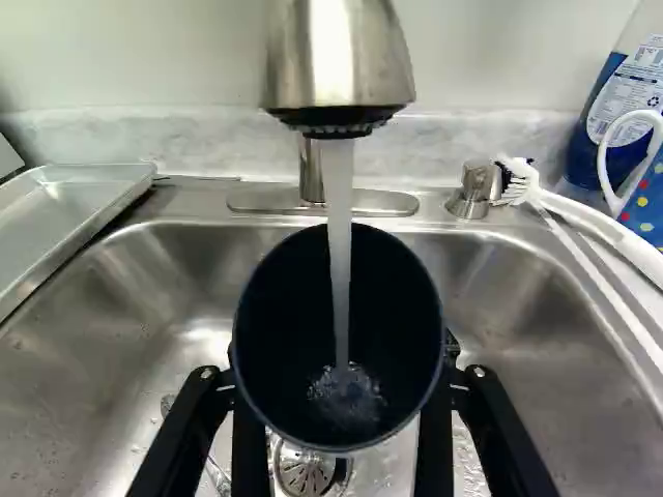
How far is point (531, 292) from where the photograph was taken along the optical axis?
285 millimetres

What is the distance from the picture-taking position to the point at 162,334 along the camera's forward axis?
0.375 metres

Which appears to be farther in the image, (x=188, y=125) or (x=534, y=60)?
(x=188, y=125)

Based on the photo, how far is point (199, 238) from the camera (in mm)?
323

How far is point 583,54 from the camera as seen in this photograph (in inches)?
11.74

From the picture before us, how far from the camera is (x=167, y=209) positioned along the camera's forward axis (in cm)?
33.6

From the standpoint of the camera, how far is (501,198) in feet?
1.043

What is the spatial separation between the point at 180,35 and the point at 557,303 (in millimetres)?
547

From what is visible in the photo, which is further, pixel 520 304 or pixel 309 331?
pixel 520 304

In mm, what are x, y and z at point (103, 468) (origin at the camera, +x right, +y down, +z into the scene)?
(-285, 252, 280)

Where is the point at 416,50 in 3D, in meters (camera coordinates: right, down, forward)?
(0.095, -0.262, 0.308)

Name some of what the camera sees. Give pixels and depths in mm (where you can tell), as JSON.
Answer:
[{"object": "brush", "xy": [585, 215], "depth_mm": 292}, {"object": "cup", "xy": [281, 320], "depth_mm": 140}, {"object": "sink", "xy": [114, 342], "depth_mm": 308}, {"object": "drain", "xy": [303, 473]}, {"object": "faucet", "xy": [338, 51]}]

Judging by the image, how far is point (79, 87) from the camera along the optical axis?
34.5 centimetres

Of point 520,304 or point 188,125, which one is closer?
point 520,304

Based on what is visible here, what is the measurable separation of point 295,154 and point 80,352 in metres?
0.364

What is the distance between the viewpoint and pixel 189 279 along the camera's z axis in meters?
0.356

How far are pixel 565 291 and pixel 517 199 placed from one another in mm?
131

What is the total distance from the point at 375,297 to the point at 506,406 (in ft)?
0.246
